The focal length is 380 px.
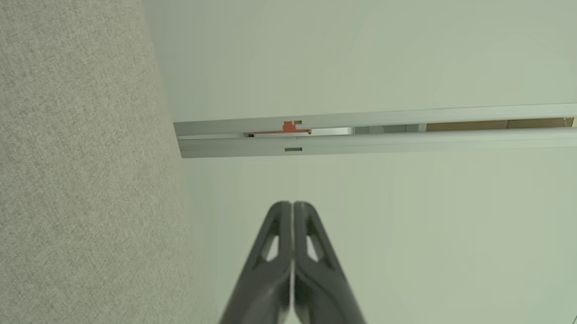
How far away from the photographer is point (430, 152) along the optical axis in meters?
0.752

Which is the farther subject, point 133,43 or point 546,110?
point 546,110

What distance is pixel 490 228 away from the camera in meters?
0.823

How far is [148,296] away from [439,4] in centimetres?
62.7

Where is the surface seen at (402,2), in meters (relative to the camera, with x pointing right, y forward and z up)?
(0.190, 0.644, 0.265)

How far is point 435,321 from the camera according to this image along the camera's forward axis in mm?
960

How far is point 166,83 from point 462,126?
58.4 cm

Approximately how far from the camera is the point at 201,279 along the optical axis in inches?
18.24

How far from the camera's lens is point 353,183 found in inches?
31.07

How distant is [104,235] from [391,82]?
0.585m

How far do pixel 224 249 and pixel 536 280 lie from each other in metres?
0.761

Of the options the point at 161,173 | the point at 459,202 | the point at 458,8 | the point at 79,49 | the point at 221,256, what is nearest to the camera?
the point at 79,49

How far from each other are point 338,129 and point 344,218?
8.22 inches

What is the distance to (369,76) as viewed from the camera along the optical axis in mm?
700

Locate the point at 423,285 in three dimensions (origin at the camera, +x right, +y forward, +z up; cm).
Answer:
(33.4, 90.5, -30.5)

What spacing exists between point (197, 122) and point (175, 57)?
0.128 m

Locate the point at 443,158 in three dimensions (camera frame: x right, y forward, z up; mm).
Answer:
(311, 756, 7)

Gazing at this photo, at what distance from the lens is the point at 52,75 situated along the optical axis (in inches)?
8.35

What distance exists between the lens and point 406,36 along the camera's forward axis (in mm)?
666

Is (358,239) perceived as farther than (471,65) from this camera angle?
Yes

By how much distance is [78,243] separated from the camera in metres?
0.223

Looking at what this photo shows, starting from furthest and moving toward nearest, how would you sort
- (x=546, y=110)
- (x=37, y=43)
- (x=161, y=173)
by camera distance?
(x=546, y=110) > (x=161, y=173) > (x=37, y=43)

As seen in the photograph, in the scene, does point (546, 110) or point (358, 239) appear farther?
point (358, 239)
